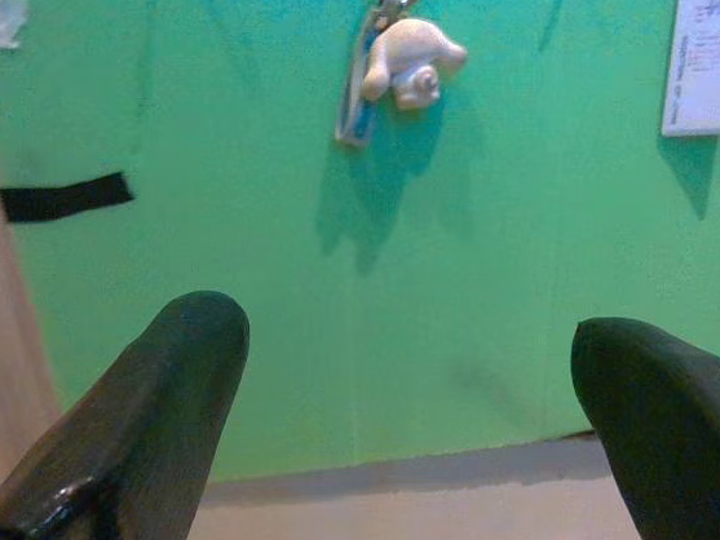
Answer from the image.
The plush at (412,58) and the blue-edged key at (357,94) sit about 0.032 meters from each other.
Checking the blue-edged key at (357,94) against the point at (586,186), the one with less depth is the blue-edged key at (357,94).
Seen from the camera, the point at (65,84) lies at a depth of 0.249 meters.
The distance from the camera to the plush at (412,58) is 0.250 meters.
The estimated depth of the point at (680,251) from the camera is 0.327 meters.
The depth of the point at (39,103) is 0.249 meters.
